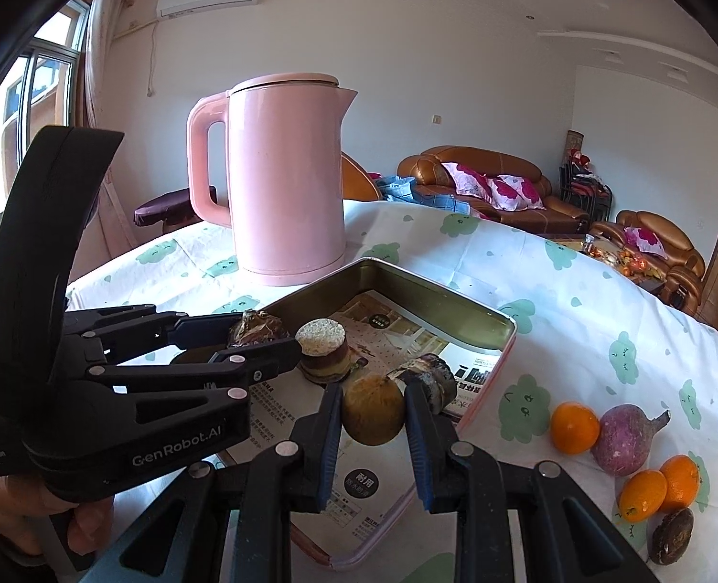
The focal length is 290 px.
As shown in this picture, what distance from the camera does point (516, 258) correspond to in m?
0.31

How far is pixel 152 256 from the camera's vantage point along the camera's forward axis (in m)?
0.34

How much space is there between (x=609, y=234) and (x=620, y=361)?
10.511 feet

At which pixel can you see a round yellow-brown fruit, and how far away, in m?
(371,411), 0.101 m

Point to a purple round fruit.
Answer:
(625, 438)

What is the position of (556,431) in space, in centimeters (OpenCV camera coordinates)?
(13.0, 9.0, 14.4)

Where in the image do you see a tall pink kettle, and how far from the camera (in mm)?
[286, 178], 270 mm

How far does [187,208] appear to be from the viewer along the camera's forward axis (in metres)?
1.55

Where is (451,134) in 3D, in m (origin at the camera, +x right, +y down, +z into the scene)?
(0.904, -1.601, 2.545)

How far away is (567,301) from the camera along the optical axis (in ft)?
0.89

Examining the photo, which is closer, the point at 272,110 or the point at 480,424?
the point at 480,424

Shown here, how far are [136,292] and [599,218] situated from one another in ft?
14.00

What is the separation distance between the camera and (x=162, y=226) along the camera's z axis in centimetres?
174.0

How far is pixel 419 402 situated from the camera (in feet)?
0.32

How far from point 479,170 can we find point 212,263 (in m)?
2.73

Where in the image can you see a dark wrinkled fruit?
(670, 535)

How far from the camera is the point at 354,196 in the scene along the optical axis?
118.7cm

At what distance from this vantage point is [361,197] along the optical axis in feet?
3.91

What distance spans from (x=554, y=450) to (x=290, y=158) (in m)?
0.33

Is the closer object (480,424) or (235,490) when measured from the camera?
(235,490)
